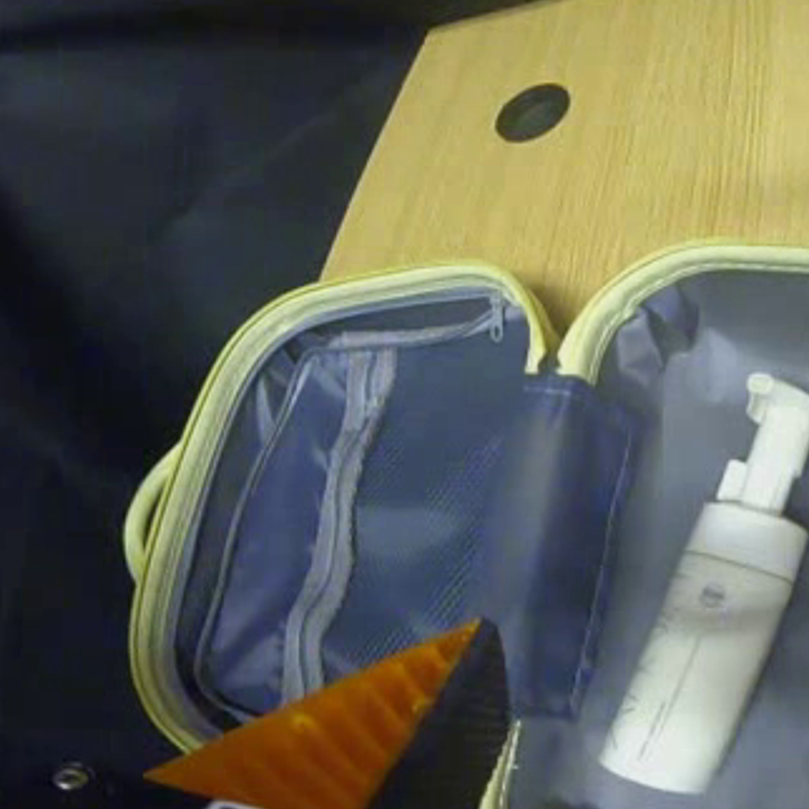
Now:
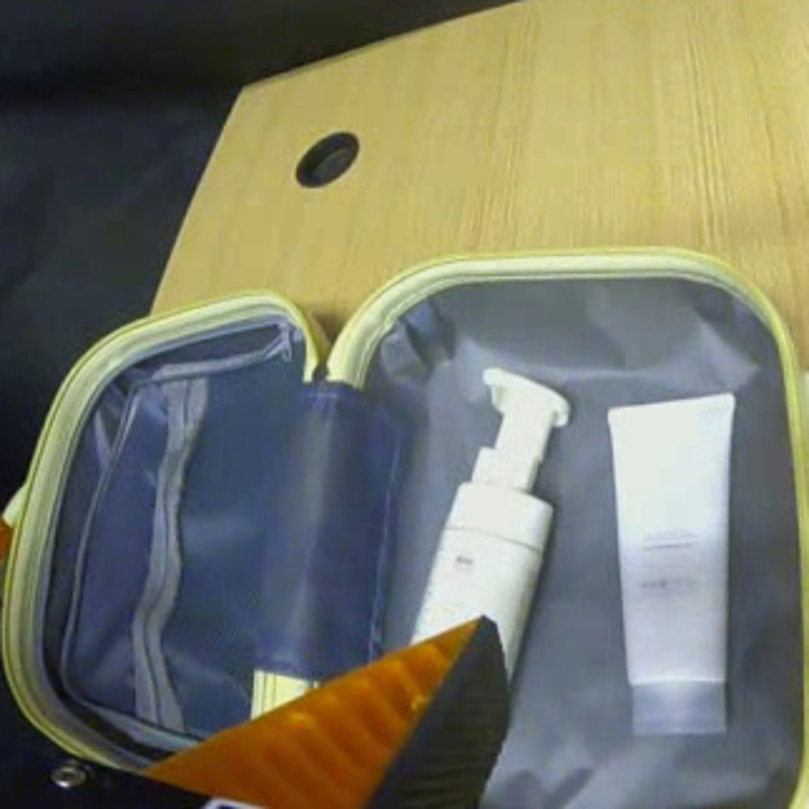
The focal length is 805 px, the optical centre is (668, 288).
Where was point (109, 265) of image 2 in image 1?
[273, 212]
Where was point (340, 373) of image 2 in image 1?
[572, 365]
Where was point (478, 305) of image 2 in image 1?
[732, 295]
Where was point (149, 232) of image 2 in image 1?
[322, 180]
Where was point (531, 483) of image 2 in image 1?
[786, 504]
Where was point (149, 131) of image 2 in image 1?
[324, 72]
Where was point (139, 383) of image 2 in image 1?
[312, 349]
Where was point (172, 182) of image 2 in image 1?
[348, 126]
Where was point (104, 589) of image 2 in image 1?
[254, 578]
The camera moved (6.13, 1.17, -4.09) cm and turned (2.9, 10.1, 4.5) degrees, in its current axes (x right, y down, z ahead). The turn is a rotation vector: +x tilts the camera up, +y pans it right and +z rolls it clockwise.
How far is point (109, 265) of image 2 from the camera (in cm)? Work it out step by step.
Same point in image 1: (273, 212)
Lens distortion: too large to triangulate
Depth ≈ 56.5 cm
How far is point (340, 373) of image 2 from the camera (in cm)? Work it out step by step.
Same point in image 1: (572, 365)
Lens distortion: too large to triangulate
Depth ≈ 34.8 cm
